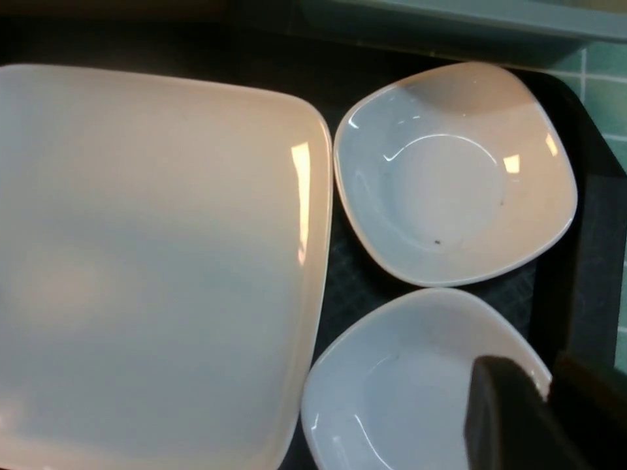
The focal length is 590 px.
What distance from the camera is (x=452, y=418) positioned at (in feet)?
1.078

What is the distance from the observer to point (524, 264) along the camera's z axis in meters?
0.344

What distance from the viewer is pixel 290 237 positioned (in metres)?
0.357

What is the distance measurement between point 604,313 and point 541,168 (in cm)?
8.8

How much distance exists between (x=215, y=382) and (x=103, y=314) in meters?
0.080

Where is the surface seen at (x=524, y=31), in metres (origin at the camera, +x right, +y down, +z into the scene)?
(0.115, -0.111, 0.326)

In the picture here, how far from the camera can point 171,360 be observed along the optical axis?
34.4 cm

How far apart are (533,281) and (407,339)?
81 mm

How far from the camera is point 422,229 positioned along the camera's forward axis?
1.140 feet

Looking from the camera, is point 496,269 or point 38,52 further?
point 38,52

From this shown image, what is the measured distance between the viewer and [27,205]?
37.0 cm

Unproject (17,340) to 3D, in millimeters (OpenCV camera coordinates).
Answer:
(-175, 63, 353)

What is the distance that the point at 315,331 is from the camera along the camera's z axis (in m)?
0.341

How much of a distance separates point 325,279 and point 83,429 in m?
0.161

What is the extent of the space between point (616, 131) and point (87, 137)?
0.335 metres

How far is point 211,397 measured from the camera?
337 millimetres

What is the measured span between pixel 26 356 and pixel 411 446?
0.229m

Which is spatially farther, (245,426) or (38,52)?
(38,52)

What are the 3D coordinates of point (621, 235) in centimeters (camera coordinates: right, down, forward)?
(16.8, 0.1, 32.4)

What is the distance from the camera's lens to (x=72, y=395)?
0.341m
